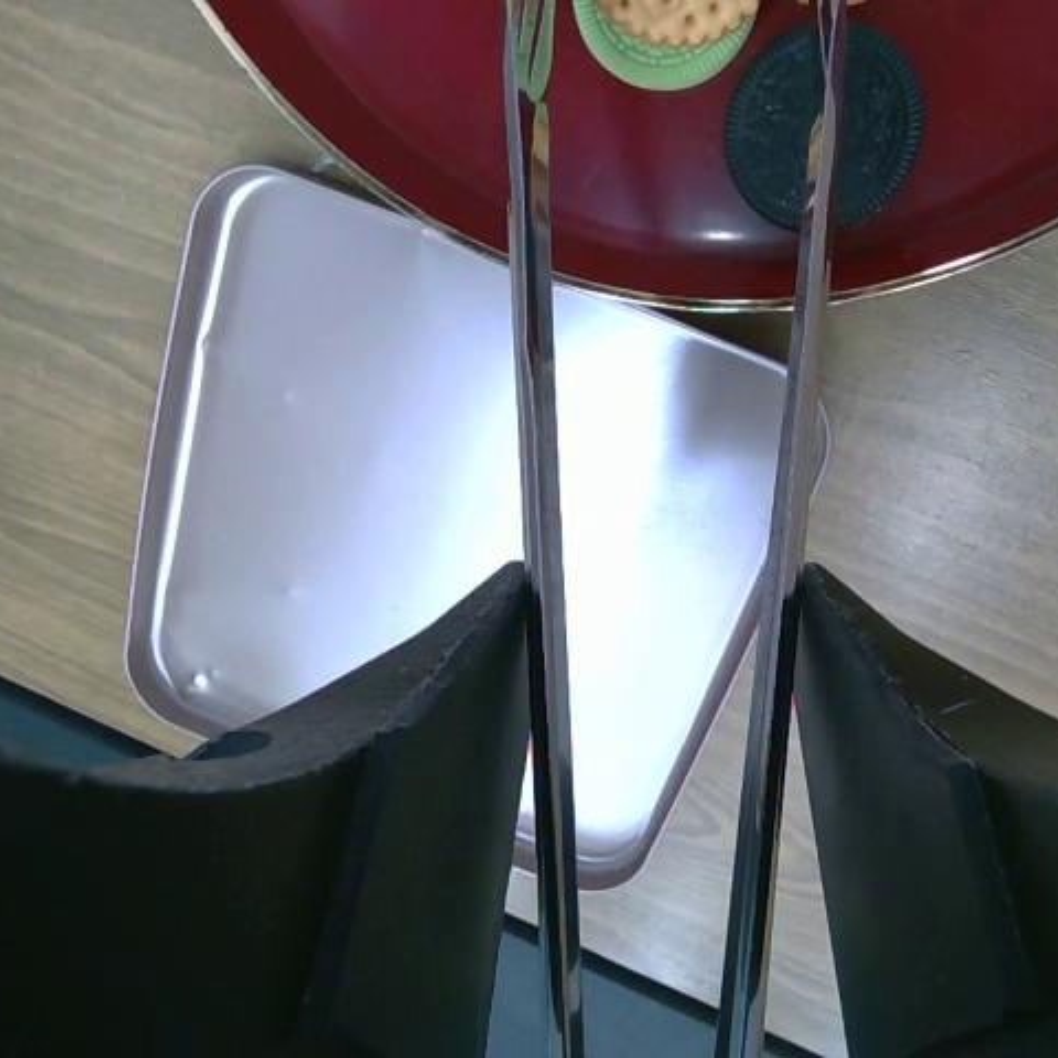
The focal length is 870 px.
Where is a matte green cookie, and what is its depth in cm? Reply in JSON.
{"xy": [653, 67], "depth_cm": 20.3}
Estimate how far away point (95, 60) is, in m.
0.233
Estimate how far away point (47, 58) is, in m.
0.236
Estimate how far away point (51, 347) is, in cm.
26.0
